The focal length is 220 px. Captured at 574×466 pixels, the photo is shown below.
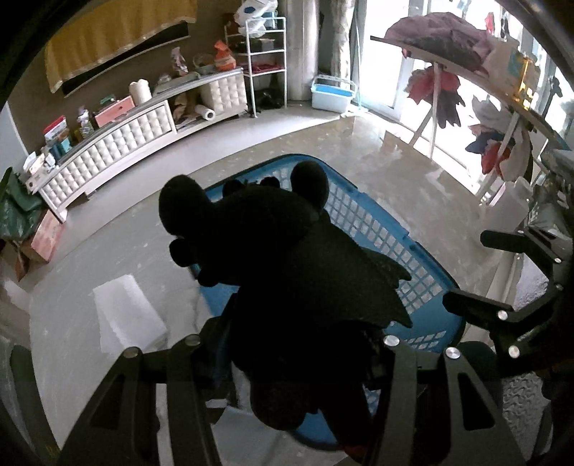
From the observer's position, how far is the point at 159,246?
33.9 centimetres

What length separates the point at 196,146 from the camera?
128.6 centimetres

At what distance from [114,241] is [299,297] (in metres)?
0.451

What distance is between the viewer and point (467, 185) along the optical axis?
1168 millimetres

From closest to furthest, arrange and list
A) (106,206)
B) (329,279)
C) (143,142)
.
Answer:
1. (329,279)
2. (106,206)
3. (143,142)

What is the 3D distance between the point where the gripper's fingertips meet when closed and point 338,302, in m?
0.060

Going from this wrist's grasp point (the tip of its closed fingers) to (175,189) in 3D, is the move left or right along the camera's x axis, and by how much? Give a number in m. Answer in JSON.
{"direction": "left", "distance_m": 0.047}

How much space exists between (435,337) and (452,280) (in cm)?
5.3

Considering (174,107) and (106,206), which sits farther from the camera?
(174,107)

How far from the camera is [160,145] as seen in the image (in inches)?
48.56

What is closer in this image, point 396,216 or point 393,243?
point 393,243

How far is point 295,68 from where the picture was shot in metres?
1.374

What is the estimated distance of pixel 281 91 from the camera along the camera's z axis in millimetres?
1524

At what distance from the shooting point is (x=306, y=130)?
535 mm

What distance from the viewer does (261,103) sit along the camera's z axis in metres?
1.529

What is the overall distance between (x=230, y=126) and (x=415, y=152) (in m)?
1.352

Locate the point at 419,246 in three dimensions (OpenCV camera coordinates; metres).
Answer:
(0.118, 0.006, 0.176)

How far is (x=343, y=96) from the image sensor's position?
1422mm

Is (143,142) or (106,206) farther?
(143,142)

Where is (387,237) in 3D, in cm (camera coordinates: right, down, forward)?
(9.7, -0.2, 20.3)

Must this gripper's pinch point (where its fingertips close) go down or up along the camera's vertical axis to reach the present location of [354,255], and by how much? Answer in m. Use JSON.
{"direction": "up", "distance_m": 0.029}

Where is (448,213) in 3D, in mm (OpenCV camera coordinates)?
(336, -56, 376)

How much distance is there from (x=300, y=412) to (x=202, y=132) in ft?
5.622

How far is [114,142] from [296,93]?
1462 millimetres

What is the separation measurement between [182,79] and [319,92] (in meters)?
1.030

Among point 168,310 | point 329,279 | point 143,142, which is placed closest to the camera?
point 329,279

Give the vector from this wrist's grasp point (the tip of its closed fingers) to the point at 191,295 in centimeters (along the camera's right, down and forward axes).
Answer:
(-13.6, 4.3, 14.7)
